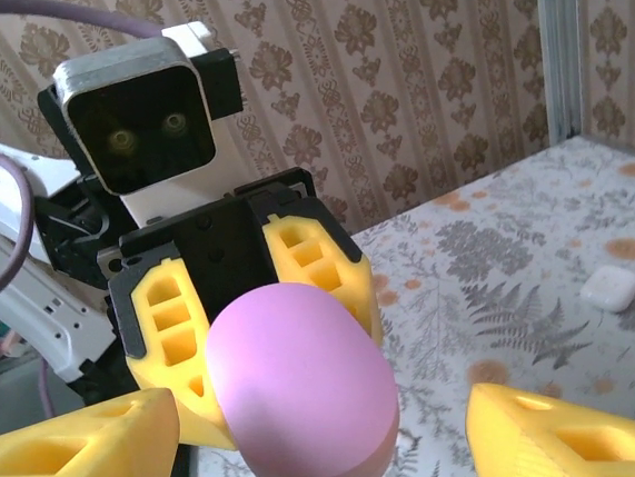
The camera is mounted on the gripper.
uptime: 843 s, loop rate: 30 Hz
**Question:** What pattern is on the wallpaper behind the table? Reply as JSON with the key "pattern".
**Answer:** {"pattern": "floral motifs with ornate stripes"}

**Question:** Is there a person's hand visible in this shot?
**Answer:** No, there's no hand in view.

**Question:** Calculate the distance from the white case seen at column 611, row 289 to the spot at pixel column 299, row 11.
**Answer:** 544 mm.

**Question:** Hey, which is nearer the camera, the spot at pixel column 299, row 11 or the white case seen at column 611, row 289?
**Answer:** The white case seen at column 611, row 289.

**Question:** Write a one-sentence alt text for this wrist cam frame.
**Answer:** A robot gripper with yellow fingers holds a rounded pink object in front of the camera, above a patterned tabletop.

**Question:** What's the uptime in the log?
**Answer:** 843 s

